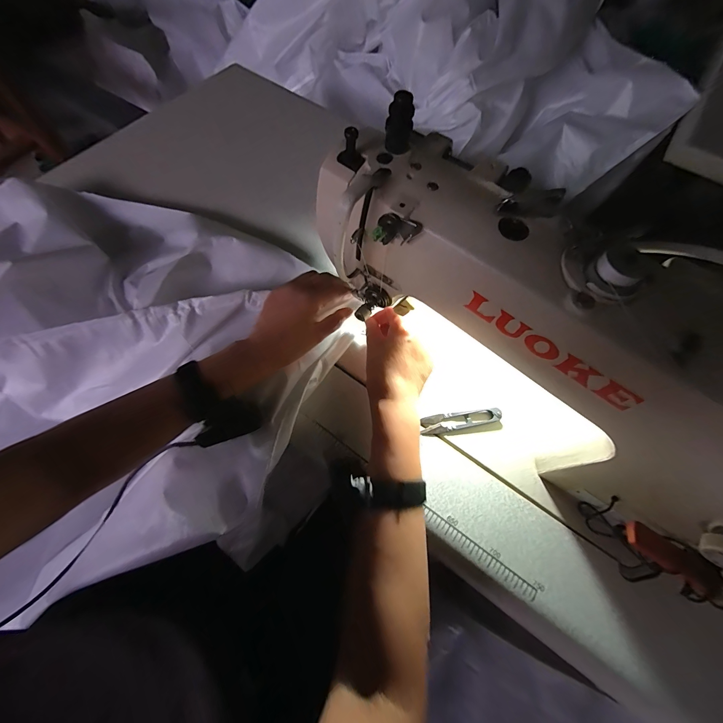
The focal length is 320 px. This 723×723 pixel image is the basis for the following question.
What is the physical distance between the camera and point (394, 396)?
0.320 metres

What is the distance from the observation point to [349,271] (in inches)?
11.73

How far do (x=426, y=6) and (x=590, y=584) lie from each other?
3.760 feet

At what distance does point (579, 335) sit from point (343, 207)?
0.175 metres

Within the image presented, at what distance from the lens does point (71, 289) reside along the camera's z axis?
417 mm

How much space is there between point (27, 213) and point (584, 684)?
39.44 inches

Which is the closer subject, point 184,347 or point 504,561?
point 504,561

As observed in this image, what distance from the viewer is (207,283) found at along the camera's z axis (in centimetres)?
44.6

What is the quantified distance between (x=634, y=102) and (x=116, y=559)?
132.6cm

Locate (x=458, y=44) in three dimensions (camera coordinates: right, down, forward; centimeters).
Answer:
(21.4, -69.8, 70.1)

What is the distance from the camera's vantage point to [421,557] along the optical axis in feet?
0.898

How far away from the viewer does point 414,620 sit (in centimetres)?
23.8

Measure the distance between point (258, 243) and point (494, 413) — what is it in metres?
0.390

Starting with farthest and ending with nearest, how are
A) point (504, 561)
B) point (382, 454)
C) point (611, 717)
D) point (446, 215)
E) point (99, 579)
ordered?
point (611, 717)
point (99, 579)
point (504, 561)
point (382, 454)
point (446, 215)

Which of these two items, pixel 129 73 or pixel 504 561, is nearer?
pixel 504 561

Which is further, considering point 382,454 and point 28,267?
point 28,267

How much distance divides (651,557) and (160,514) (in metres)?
0.482

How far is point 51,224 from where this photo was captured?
1.439 ft

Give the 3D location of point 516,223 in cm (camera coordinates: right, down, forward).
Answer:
(10.5, -9.4, 21.7)

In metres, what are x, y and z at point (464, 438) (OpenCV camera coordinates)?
(0.124, 0.092, 0.382)

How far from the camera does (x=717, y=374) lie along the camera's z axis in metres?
0.180

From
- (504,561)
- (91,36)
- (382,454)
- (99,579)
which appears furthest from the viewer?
(91,36)

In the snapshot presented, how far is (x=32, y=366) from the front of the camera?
401 millimetres
